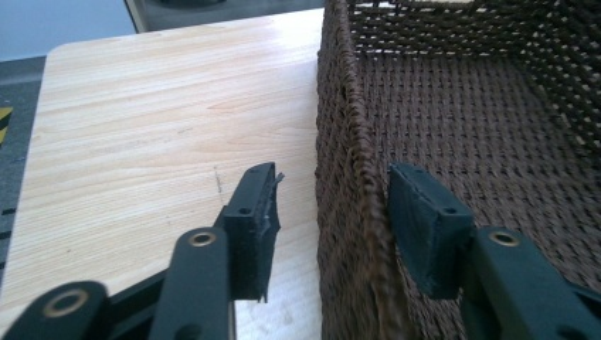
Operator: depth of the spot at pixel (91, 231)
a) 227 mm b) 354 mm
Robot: a
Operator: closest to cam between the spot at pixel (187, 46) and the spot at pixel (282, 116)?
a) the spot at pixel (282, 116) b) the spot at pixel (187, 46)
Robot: a
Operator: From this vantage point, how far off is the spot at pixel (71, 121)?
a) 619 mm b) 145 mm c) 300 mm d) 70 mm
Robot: c
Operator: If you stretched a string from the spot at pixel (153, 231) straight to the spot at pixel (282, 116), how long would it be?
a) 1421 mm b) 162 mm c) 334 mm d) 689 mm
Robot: b
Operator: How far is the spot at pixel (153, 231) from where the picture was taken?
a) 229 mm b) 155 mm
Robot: a
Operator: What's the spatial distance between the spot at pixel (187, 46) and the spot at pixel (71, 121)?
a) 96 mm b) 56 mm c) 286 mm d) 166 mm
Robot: d
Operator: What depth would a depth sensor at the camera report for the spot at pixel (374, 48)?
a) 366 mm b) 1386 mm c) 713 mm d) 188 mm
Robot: a
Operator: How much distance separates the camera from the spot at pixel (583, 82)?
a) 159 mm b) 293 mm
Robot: b
